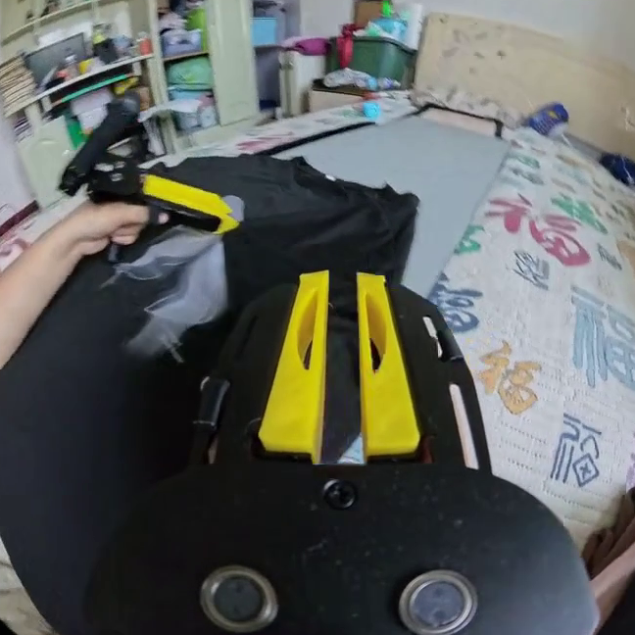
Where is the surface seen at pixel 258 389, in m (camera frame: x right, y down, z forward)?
(-0.016, 0.020, 0.075)

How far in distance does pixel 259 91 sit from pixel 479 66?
8.113 ft

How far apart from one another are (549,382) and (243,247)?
1.434 ft

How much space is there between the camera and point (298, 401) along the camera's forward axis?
0.236 ft

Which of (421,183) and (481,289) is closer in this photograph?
(481,289)

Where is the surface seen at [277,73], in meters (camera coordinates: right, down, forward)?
(-0.548, -2.832, 2.428)

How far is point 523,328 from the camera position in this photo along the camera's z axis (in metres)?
0.298

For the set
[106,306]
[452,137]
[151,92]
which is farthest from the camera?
[151,92]

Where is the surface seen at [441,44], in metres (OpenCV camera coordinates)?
(0.905, -2.045, 1.281)

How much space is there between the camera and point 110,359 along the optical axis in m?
0.282

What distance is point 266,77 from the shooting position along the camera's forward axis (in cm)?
243.5

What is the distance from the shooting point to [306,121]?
3.309 feet

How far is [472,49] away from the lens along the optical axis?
3.835ft

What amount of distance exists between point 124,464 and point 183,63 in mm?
3099

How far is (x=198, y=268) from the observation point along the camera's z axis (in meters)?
0.355

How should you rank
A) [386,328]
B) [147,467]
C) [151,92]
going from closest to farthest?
[386,328]
[147,467]
[151,92]

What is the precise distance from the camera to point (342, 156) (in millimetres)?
650

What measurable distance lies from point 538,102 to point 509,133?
2.420ft

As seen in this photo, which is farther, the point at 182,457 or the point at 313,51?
the point at 313,51

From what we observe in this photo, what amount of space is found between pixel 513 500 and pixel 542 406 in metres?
0.288

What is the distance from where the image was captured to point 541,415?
0.229 m

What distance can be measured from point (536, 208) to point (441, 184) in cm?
25.2

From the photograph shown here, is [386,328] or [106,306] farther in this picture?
[106,306]
